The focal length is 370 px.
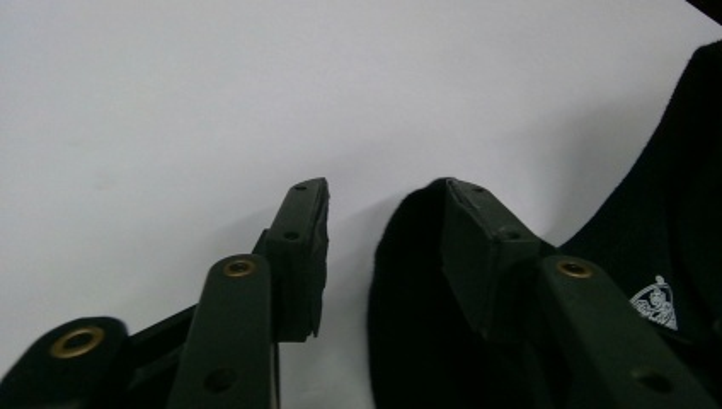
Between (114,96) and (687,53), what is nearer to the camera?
(114,96)

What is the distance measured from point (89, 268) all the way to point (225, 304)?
78 millimetres

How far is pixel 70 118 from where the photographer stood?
0.137 meters

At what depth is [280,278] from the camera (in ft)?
0.248

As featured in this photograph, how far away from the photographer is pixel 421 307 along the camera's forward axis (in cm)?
10.1

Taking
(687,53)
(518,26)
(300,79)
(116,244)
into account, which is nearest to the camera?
(116,244)

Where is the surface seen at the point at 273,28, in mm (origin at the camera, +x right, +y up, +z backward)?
(-43, 88, -183)

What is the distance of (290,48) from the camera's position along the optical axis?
17.8 cm

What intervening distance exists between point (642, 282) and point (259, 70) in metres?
0.171

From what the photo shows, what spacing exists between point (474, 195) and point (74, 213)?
12.5 cm

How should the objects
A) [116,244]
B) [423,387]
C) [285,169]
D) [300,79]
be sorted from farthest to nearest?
1. [300,79]
2. [285,169]
3. [116,244]
4. [423,387]

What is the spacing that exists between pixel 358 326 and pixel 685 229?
125mm

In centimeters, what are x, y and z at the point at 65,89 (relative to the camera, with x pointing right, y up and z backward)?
(-11.5, 4.5, -14.3)

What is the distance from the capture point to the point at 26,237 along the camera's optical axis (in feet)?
0.370

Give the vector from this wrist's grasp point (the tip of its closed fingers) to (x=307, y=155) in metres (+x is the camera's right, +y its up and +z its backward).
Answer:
(-0.031, 0.026, -0.036)

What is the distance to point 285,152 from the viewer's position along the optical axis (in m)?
0.147

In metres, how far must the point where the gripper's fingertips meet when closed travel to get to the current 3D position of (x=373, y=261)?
0.022

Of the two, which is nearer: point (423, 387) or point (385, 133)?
point (423, 387)

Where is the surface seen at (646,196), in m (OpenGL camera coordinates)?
(0.103, 0.003, -0.132)

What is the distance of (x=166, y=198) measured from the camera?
0.128m

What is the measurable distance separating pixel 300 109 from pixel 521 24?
162mm

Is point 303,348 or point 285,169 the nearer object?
point 303,348

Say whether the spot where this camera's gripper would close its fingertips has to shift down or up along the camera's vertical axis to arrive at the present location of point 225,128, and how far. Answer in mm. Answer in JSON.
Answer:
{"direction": "up", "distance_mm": 37}

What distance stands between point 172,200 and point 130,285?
0.103 feet

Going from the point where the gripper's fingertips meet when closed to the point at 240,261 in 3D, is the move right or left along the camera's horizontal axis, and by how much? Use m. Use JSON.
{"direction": "left", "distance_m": 0.034}

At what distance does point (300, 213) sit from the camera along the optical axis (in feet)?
0.278

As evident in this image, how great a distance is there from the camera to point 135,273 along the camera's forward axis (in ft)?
0.373
